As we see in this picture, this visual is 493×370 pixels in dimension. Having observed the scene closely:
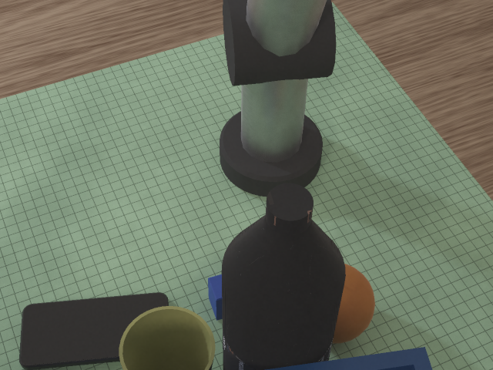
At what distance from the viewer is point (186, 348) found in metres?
0.738

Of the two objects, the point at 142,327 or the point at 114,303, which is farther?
the point at 114,303

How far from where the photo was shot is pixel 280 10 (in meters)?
0.677

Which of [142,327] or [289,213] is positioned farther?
[142,327]

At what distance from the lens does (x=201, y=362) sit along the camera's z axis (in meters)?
0.731

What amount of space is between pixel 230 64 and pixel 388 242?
258 millimetres

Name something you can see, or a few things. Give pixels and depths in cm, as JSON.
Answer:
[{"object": "bottle", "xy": [280, 287], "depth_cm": 53.6}]

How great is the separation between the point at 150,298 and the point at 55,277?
10.5 cm

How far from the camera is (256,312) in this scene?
0.549 m

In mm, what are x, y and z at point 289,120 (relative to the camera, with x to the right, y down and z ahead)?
(45, -67, 848)

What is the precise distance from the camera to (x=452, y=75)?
2.089m

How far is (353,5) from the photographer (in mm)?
2260

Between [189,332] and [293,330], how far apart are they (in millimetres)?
185

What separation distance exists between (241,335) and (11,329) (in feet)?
1.039

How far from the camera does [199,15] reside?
222.4 cm

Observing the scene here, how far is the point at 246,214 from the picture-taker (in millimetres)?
893

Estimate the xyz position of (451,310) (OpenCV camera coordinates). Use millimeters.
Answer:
(207, 127, 822)

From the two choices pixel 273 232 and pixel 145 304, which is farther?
pixel 145 304
